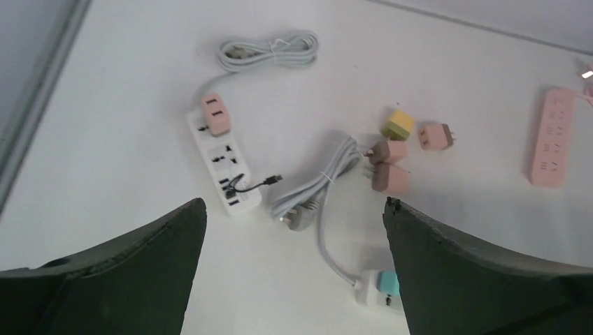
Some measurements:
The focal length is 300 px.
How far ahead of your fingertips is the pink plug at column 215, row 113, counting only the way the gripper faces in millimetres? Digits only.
210
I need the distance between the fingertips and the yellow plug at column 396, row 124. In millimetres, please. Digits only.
387
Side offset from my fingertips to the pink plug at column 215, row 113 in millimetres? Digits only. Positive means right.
-100
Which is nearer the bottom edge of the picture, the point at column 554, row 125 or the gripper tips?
the gripper tips
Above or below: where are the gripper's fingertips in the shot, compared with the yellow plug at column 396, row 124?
below
